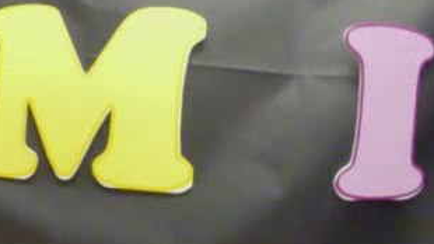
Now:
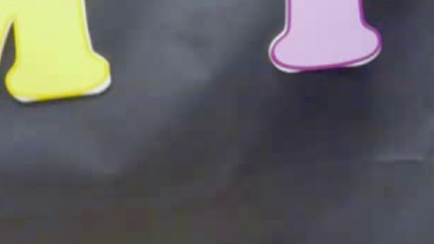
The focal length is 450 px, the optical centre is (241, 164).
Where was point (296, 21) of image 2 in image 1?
[359, 157]
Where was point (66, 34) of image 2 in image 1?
[159, 135]
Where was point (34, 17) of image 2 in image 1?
[132, 112]
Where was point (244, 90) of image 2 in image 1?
[306, 210]
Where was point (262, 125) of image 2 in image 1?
[314, 242]
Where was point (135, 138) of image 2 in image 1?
[202, 237]
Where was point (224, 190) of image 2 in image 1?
out of view
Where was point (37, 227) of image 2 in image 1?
out of view
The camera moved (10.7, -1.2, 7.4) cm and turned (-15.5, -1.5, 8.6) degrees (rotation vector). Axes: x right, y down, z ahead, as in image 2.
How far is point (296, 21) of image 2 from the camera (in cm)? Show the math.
Same point in image 1: (359, 157)
Lens distortion: too large to triangulate
Estimated depth ≈ 56.5 cm
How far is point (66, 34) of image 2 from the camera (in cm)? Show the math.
Same point in image 1: (159, 135)
Lens distortion: too large to triangulate
Estimated depth ≈ 53.5 cm
